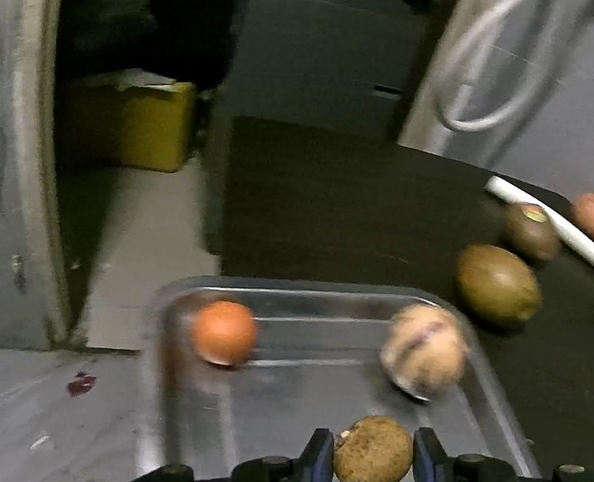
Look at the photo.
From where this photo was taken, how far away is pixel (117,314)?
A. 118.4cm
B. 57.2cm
A
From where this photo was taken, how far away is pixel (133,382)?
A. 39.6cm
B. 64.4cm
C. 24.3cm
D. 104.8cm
D
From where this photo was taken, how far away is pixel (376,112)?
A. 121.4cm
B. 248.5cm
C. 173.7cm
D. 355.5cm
A
